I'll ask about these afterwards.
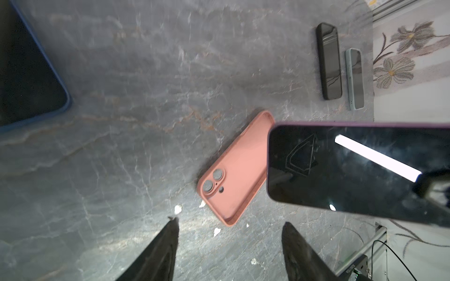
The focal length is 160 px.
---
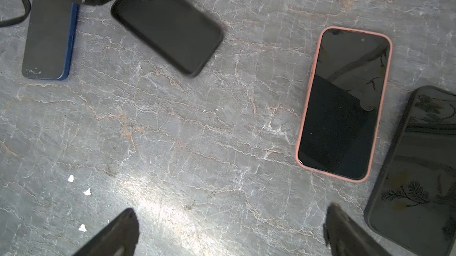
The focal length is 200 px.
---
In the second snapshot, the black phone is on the left.
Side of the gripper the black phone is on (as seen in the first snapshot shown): right
